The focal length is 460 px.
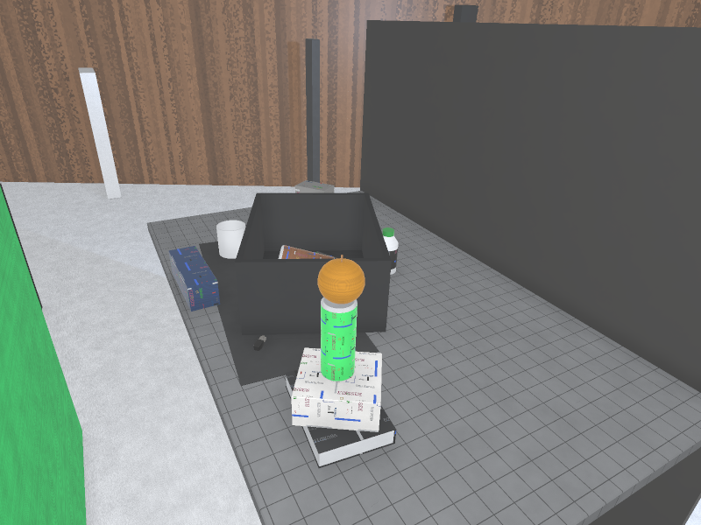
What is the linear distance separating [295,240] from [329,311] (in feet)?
2.17

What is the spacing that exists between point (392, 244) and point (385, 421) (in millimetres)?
537

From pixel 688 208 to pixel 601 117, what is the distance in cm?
23.5

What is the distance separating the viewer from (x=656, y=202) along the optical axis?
838 millimetres

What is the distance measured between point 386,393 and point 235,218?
904mm

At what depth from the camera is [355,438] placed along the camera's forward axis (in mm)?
682

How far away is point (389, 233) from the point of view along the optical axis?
1154 millimetres

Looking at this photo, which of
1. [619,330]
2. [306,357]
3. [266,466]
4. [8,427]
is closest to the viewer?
[266,466]

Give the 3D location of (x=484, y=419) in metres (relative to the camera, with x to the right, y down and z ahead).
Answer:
(0.222, 0.262, 0.765)

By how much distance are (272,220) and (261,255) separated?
10.4 cm

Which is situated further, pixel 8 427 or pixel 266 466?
pixel 8 427

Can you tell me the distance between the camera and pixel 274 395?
31.45 inches

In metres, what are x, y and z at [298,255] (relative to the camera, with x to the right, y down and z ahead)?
(-0.124, -0.018, 1.096)

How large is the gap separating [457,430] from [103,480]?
129.6cm

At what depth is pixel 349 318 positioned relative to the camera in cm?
65.1

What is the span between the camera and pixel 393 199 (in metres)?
1.60

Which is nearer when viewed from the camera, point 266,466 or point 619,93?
point 266,466

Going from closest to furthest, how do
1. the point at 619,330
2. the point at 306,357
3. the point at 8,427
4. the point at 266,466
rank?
the point at 266,466, the point at 306,357, the point at 8,427, the point at 619,330

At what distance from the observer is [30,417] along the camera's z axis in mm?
1014

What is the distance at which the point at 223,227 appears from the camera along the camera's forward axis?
127.4 centimetres

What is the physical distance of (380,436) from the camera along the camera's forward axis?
69.7 cm

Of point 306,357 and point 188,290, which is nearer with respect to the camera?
point 306,357

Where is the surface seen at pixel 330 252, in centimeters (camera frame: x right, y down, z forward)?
(-5.6, -2.8, 129.5)
